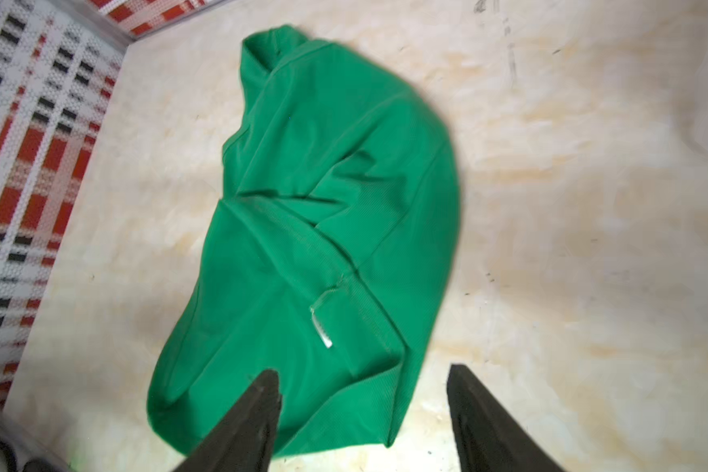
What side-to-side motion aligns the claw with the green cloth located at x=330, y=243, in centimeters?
left: 2.9

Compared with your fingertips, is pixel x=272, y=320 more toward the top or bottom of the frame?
top

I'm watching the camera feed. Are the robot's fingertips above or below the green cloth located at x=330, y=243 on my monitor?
below

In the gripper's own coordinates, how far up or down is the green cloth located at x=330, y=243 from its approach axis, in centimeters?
down: 3.8

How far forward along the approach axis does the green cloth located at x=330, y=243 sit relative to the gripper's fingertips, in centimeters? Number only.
17.2

